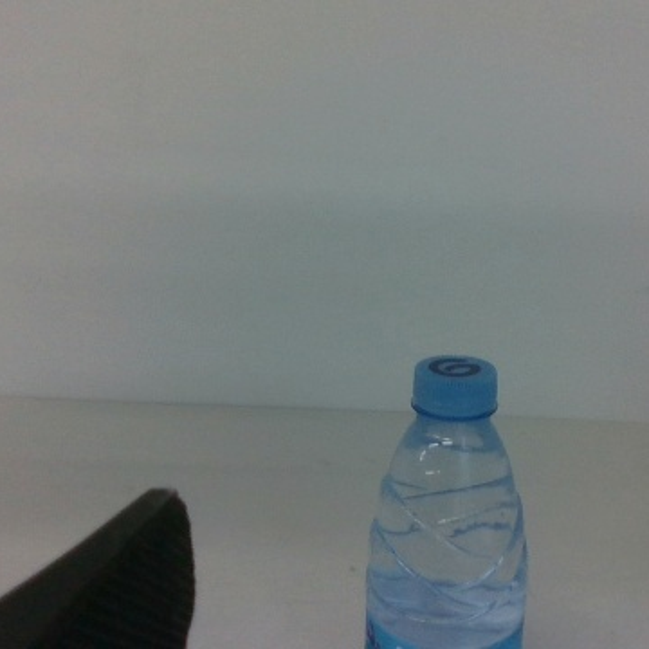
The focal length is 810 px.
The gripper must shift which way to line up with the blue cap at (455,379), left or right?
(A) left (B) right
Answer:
B
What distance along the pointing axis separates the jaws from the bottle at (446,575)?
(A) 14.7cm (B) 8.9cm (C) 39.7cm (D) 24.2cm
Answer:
A
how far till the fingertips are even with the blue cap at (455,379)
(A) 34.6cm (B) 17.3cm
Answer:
B
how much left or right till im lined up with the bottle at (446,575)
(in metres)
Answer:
right 0.013m
